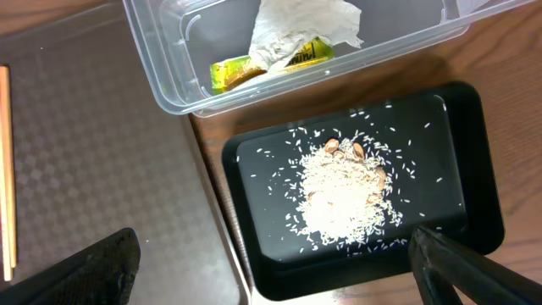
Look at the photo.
Q1. how much up/down does the arm need to go, in the gripper's own frame, to face the white paper at pixel column 294, row 21 straight on
Give it in cm. Reply in plain English.
A1. Estimate: 7.6 centimetres up.

Q2. How far does the black tray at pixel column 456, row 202 sit from the gripper fingertips? Give it in cm. Reply in plain English.
A2. roughly 32.2 centimetres

Q3. How much does the wrist need to advance for the fingertips to be even with the white paper at pixel column 294, row 21? Give it in cm. Reply in plain English.
A3. Approximately 24.1 centimetres.

Q4. left or right for the white paper at pixel column 294, row 21
Reply in plain English.
A4. Should be right.

